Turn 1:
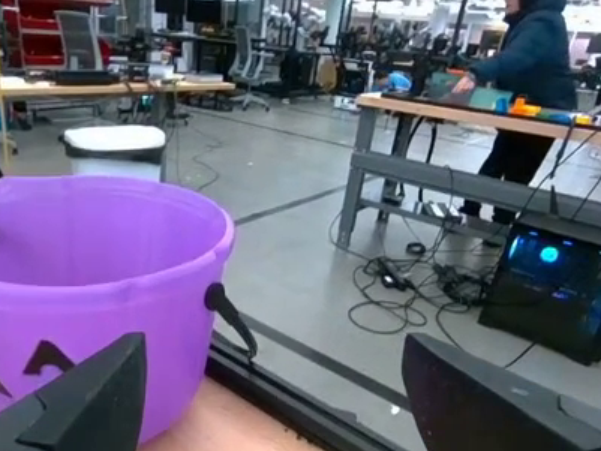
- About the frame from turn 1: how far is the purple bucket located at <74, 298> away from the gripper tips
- Around 130 mm.
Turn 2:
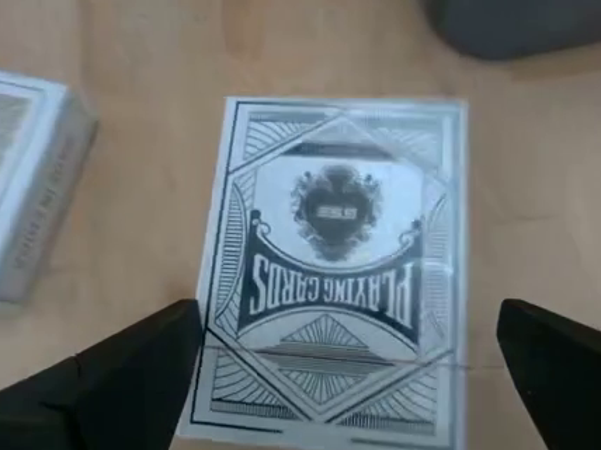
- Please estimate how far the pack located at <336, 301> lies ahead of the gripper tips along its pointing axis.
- Around 6 mm.
